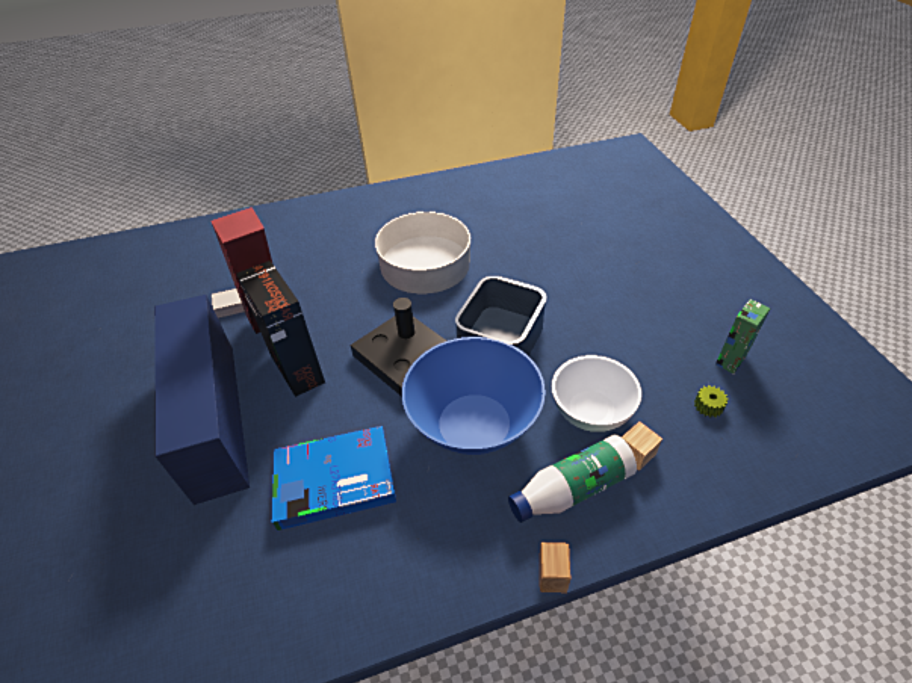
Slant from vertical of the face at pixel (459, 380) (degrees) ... 32
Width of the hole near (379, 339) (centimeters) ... 2.1
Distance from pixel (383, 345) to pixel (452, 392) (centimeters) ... 11.9
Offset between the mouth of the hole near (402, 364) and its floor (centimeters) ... 0.4
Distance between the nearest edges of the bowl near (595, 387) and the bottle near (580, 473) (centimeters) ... 1.1
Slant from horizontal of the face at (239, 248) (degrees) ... 71
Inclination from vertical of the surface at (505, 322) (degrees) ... 90
